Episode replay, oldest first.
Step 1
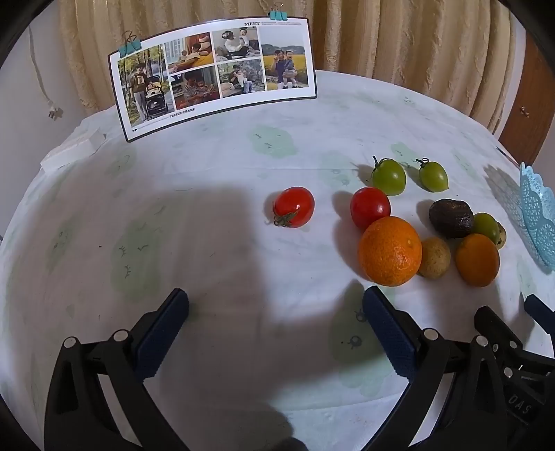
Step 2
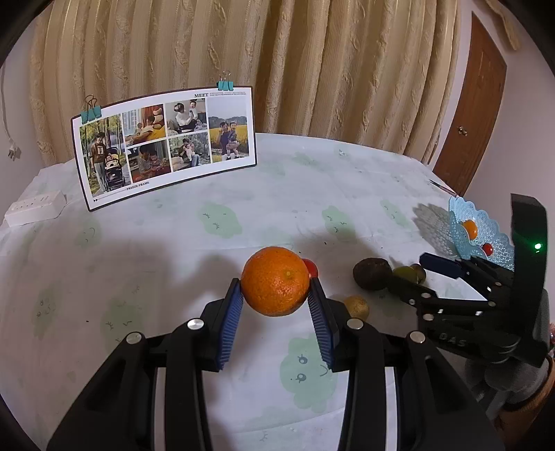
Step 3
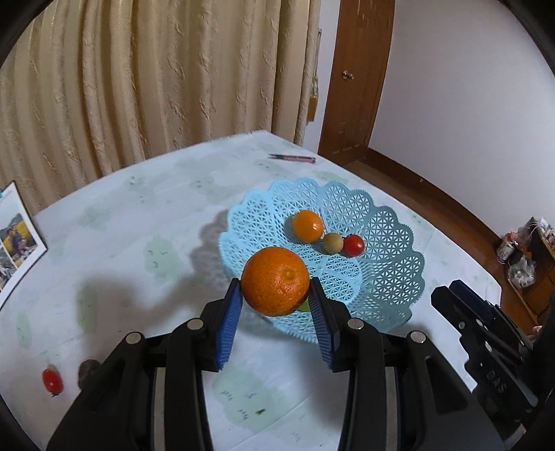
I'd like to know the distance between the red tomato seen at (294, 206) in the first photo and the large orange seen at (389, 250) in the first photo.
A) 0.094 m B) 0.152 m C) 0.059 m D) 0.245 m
C
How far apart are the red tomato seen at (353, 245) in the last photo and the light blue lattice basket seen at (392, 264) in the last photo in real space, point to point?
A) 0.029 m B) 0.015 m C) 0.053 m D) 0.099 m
C
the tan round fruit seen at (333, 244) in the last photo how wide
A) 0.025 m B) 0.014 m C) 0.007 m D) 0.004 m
A
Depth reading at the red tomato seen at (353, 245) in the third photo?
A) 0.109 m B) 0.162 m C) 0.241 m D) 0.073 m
C
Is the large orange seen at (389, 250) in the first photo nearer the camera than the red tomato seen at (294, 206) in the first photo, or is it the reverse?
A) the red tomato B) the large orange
B
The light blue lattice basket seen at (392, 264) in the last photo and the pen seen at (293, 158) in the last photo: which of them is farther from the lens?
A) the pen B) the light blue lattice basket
A
